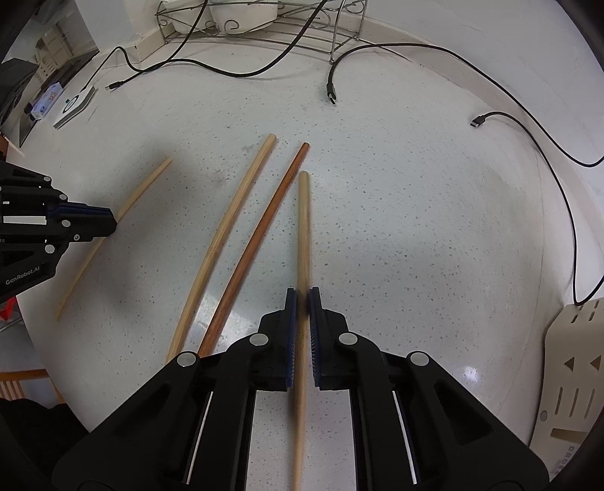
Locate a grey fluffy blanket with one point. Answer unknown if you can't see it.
unknown

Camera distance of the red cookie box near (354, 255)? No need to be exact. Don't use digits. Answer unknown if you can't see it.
unknown

